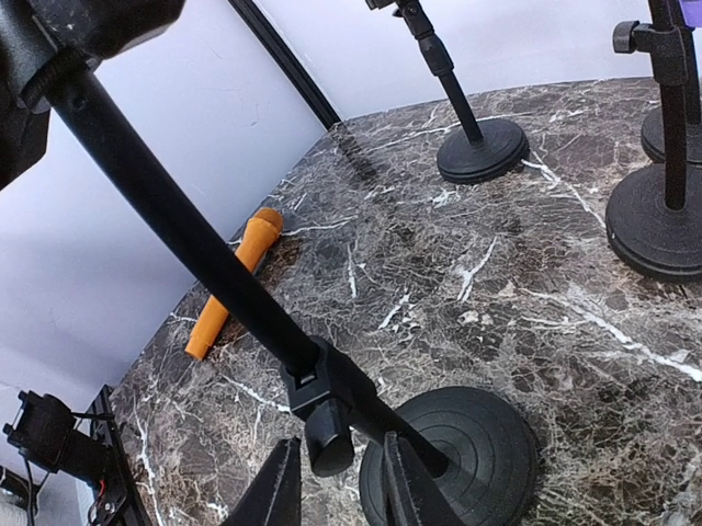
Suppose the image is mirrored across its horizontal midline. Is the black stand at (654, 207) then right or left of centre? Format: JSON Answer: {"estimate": "right"}
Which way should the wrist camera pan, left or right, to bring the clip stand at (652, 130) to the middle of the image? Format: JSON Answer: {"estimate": "right"}
